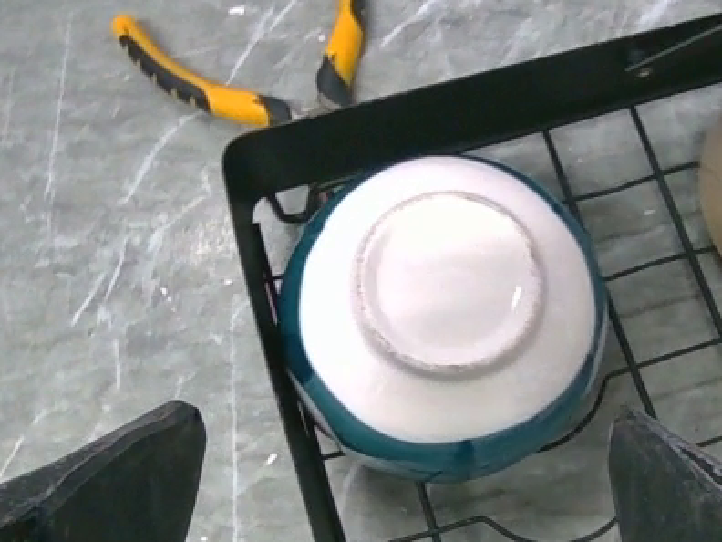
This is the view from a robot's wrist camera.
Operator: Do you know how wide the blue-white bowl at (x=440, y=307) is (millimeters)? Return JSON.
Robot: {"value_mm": 101}
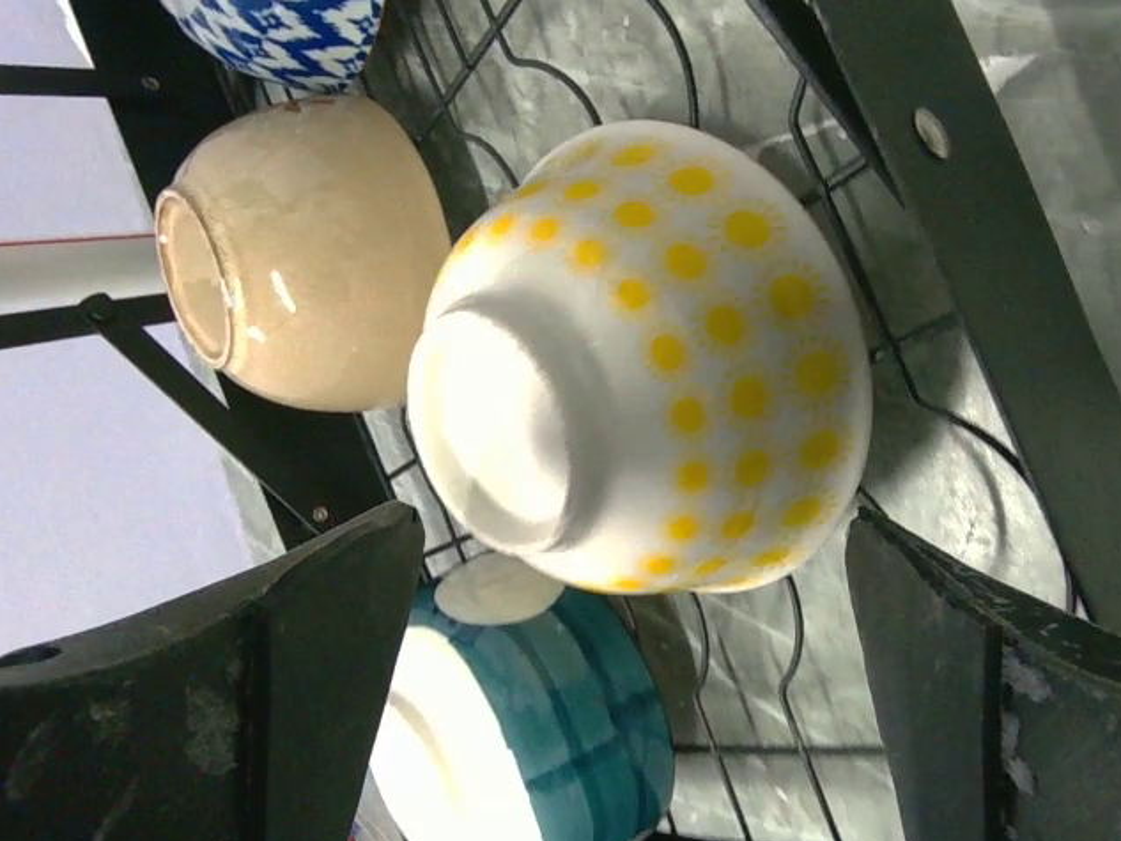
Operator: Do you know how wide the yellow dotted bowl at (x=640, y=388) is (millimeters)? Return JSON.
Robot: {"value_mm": 94}
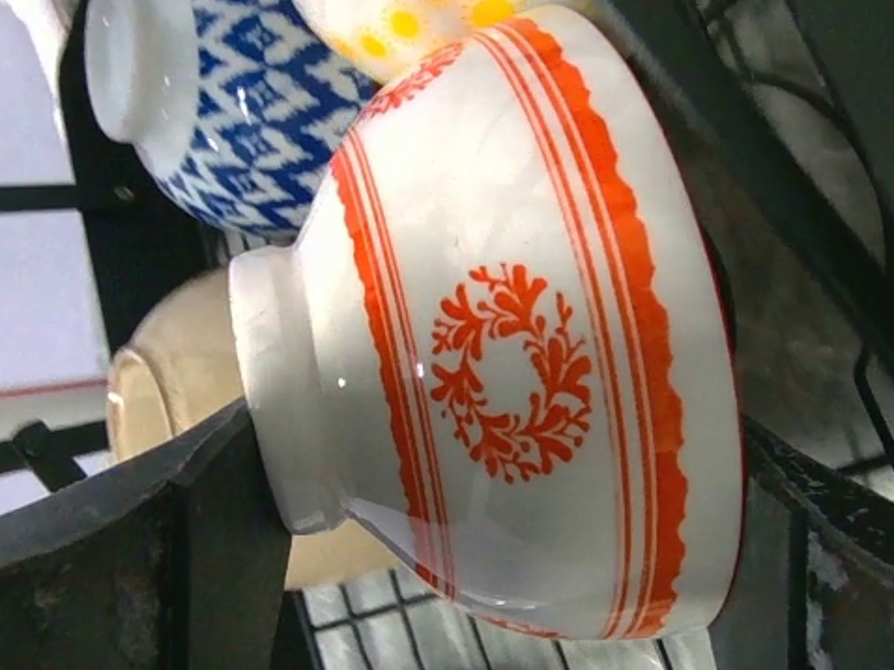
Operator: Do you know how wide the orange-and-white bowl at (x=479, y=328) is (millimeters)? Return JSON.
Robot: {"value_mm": 64}
